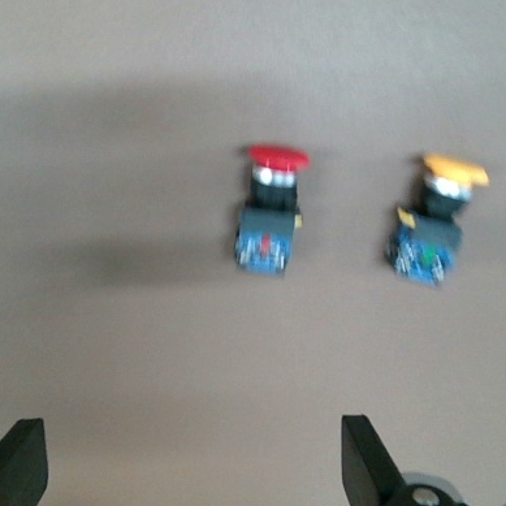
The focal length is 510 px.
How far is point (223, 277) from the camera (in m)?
0.35
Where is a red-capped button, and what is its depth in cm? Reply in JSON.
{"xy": [273, 156], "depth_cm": 30.0}
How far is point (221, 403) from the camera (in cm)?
38.3
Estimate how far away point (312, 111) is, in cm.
31.6
